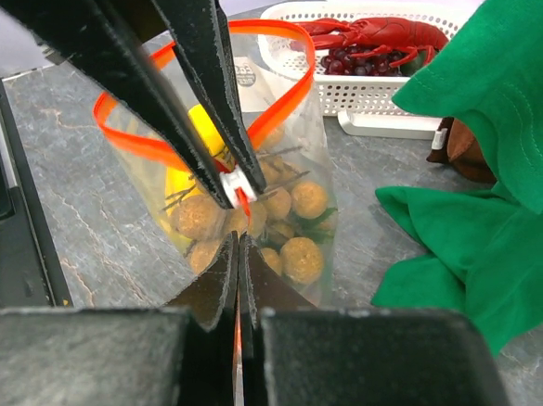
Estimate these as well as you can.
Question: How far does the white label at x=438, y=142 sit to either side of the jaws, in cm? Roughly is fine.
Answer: 25 centimeters right

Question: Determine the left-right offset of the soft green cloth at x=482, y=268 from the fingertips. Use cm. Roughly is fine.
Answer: 21 centimeters right

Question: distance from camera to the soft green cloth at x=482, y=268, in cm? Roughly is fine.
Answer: 32 centimeters

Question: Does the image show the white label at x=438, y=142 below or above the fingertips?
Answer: above

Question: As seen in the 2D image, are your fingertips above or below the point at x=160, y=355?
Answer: above

